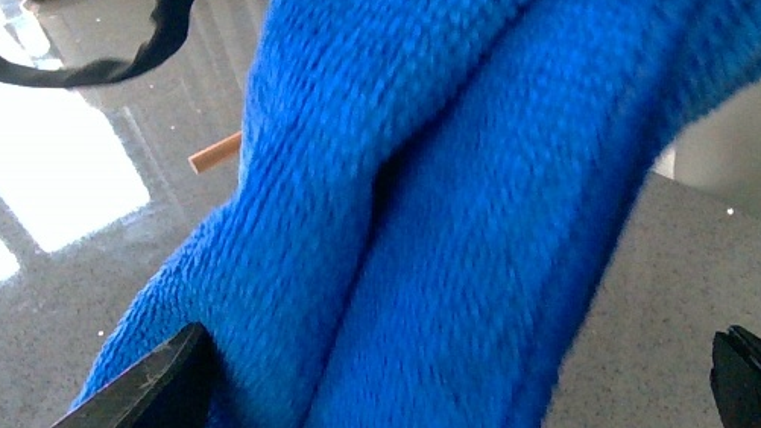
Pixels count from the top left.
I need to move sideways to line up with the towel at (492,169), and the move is 4 millimeters right.
